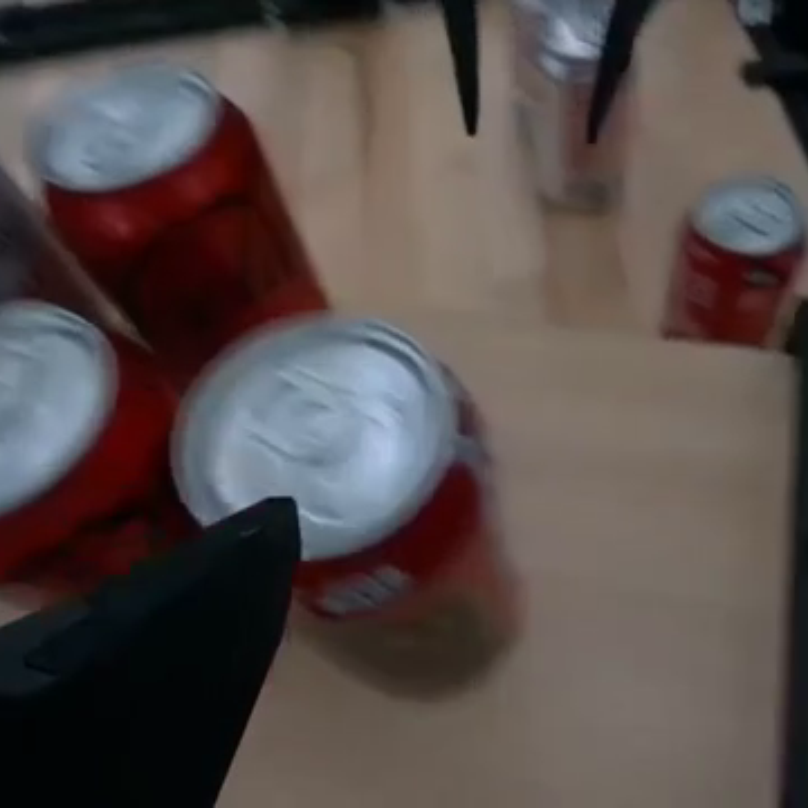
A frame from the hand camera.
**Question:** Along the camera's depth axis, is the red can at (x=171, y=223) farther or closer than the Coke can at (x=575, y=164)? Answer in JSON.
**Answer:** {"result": "closer"}

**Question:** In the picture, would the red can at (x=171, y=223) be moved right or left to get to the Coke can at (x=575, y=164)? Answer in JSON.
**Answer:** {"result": "right"}

